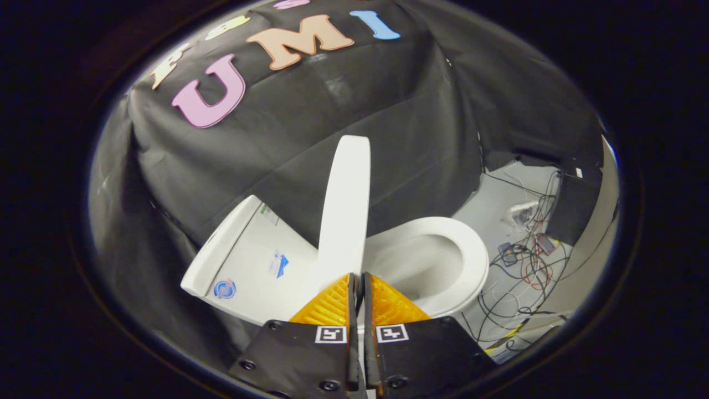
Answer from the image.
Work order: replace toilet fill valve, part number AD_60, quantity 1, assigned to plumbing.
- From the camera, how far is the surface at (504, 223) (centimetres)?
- 67.2 cm
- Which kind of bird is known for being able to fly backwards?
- The hummingbird
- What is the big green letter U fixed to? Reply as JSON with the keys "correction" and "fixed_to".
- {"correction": "The letter U is pinkish purple, not green.", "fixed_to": "the dark cloth backdrop"}
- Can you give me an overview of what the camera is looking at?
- A wide-angle view shows a white toilet in front of a dark, wrinkled cloth backdrop with large colourful letters on it. Gripper fingers with amber-coloured parts reach in from the bottom. On the right, a tangle of cables lies on a grey floor.
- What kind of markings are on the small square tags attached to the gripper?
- Black-and-white blocky code patterns
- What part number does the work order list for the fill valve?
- The work order lists part number AD_60.
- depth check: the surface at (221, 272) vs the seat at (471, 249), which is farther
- the seat at (471, 249)
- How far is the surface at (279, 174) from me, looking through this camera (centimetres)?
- 59.9 cm
